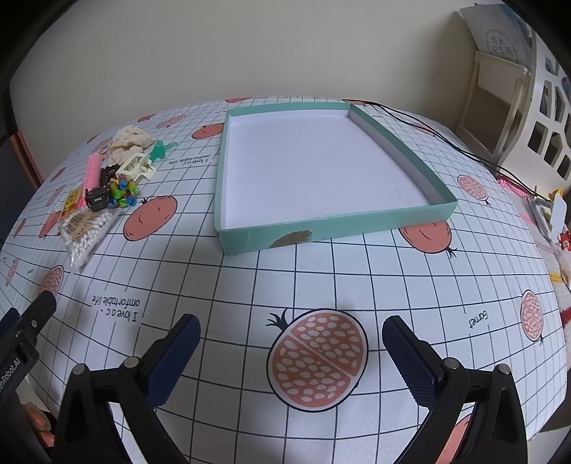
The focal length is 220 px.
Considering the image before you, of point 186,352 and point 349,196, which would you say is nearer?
point 186,352

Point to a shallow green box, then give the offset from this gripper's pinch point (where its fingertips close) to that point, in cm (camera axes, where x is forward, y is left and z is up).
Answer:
(286, 241), offset (4.2, 0.3, 4.5)

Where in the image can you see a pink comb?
[91,175]

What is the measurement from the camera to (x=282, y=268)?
0.543 ft

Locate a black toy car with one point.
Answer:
[97, 198]

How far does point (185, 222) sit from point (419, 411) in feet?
0.823

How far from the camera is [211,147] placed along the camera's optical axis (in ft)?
0.940

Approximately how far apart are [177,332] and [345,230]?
142 mm

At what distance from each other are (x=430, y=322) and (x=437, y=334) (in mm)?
11

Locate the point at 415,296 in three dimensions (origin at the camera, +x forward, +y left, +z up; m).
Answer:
(0.149, -0.098, -0.034)

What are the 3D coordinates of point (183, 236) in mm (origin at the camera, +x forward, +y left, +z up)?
(185, 97, 14)

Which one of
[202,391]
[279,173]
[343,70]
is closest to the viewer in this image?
[202,391]

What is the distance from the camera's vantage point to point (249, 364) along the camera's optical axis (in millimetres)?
124

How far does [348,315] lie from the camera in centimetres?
14.2

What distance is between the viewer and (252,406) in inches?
4.23

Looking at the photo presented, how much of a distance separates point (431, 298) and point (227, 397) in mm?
165

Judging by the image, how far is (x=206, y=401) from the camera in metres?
0.108

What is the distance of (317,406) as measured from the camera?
108mm

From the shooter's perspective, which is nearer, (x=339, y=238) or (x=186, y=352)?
(x=186, y=352)

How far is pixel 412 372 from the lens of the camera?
70 millimetres
